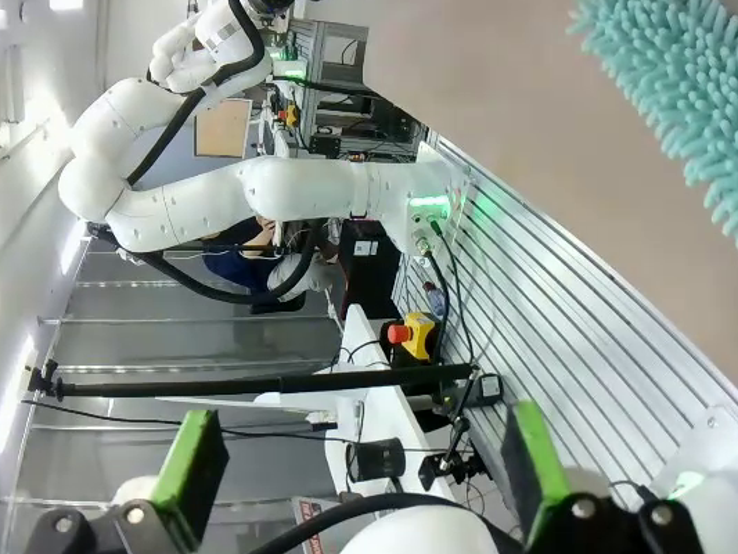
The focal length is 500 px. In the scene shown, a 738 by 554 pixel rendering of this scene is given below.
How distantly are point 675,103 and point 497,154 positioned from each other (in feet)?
0.897

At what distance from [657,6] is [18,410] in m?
4.055

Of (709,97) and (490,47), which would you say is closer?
(709,97)

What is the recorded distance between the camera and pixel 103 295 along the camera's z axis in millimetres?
4453

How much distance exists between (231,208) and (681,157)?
0.704 m

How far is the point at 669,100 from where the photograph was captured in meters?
0.326

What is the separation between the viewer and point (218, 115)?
330.4cm

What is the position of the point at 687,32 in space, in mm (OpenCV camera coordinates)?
(237, -180, 287)

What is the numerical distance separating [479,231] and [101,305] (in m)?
4.459

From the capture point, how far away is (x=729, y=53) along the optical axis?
265mm

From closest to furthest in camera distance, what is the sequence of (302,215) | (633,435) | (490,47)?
(633,435)
(490,47)
(302,215)

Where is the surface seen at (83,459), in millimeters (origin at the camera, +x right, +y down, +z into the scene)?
(-2079, 1340, 3093)

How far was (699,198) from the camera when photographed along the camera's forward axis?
31.8 centimetres

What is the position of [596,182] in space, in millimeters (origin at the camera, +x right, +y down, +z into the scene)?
(211, -88, 428)

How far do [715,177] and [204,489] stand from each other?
0.367 m

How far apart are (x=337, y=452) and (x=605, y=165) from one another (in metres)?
1.155

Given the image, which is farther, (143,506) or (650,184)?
(650,184)

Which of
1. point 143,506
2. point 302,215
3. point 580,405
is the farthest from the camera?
point 302,215

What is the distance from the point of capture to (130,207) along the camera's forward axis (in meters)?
0.797

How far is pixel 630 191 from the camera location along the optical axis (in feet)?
1.275

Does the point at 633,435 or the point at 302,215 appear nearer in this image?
the point at 633,435

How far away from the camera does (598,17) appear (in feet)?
1.274

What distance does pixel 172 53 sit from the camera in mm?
2016
